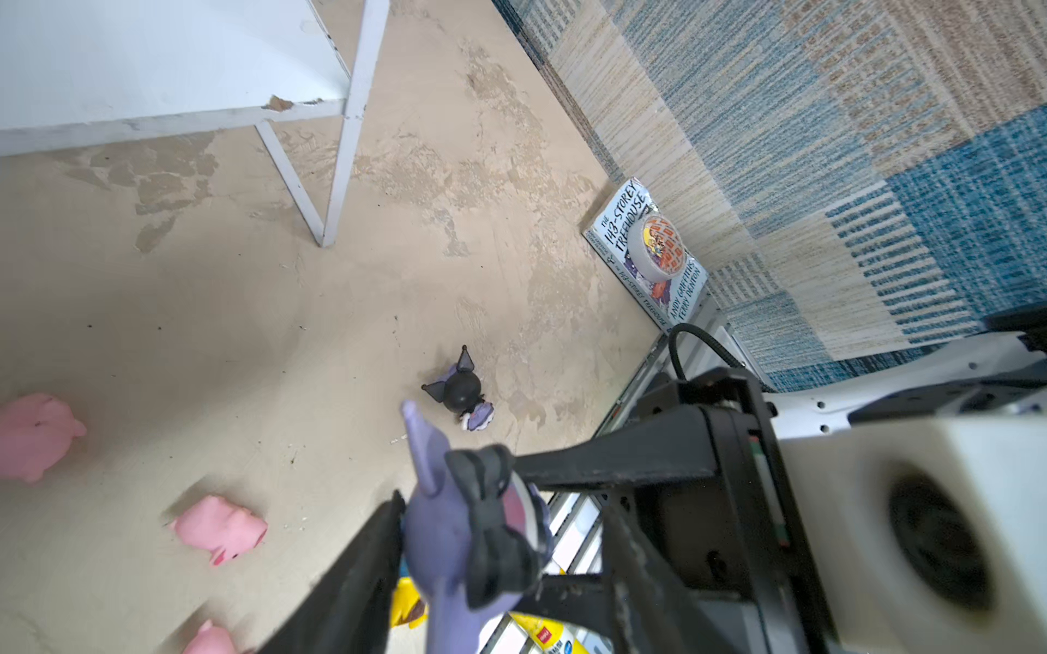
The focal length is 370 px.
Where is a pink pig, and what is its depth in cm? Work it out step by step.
Position in the image: (220, 527)
Edge pixels: (192, 507), (248, 550)
Apparent span = √((248 - 192)² + (550 - 507)²) = 71 px
Real span ≈ 4.1 cm
Distance = focal length · real span / apparent span = 370 · 4.1 / 71 = 21.4 cm
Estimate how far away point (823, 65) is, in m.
0.41
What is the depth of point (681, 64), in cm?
49.5
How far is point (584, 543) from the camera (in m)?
0.37
